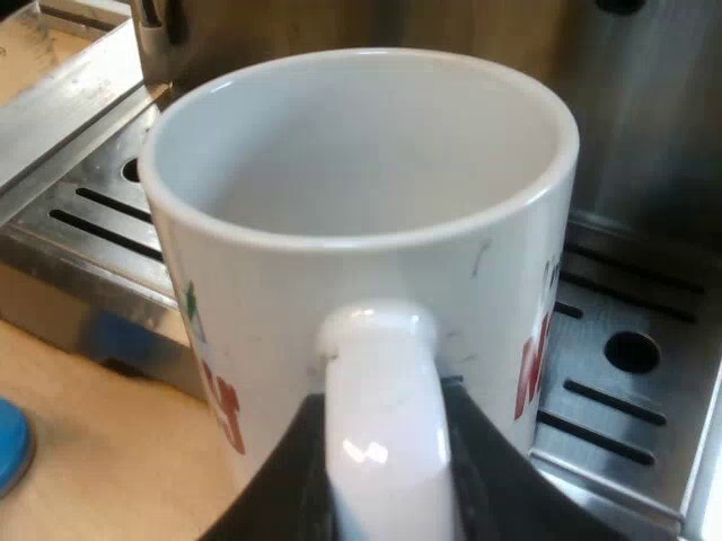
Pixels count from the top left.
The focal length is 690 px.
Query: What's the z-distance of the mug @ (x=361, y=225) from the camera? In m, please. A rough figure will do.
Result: 0.18 m.
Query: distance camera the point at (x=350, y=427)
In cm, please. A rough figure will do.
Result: 9 cm.
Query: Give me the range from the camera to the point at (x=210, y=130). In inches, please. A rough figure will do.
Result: 6 in.
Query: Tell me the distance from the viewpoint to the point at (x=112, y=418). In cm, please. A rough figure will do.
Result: 29 cm.
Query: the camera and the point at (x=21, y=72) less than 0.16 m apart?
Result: No.
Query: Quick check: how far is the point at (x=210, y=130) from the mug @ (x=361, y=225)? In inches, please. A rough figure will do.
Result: 2 in.
